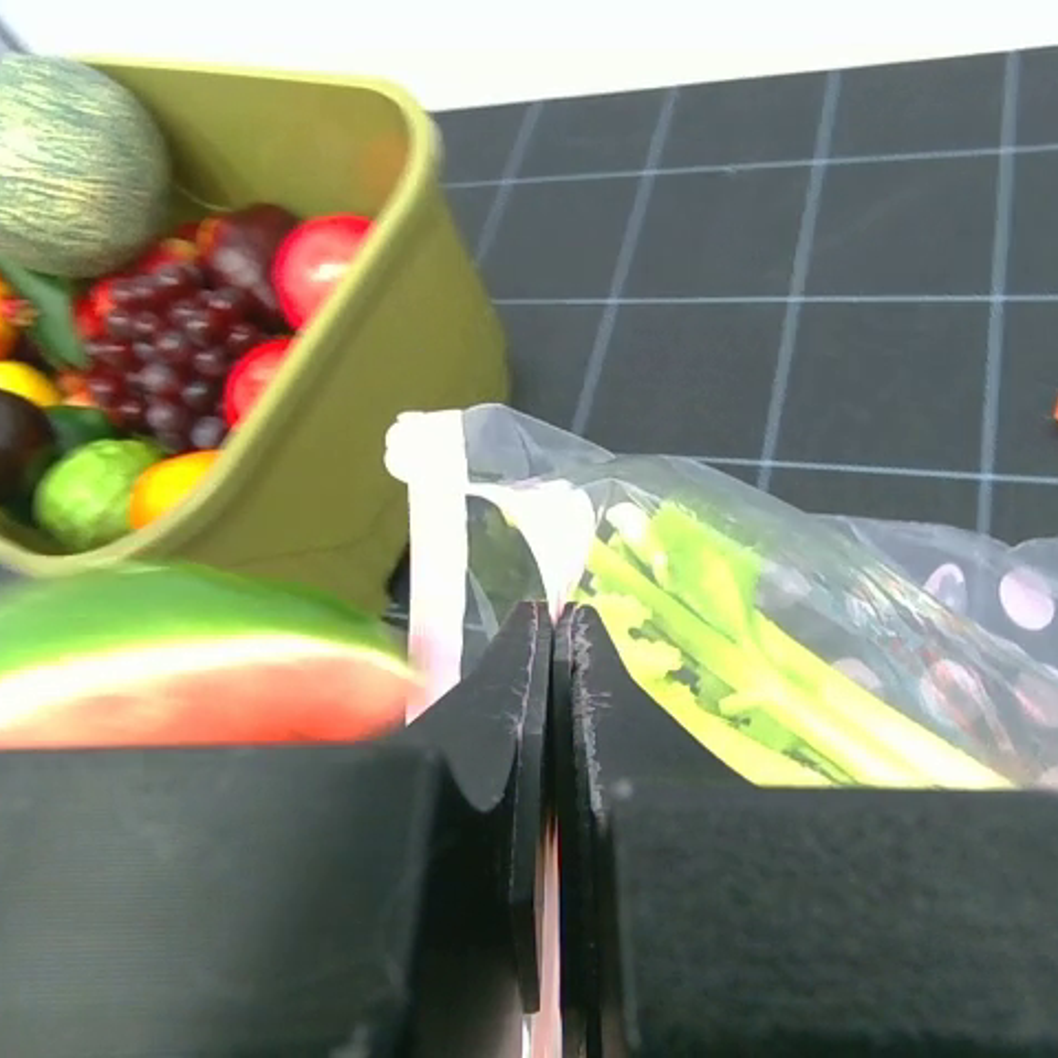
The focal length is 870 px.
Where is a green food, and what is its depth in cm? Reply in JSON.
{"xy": [60, 159], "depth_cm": 46.0}
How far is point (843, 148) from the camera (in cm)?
52.5
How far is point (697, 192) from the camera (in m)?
0.545
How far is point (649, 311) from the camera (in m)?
0.513
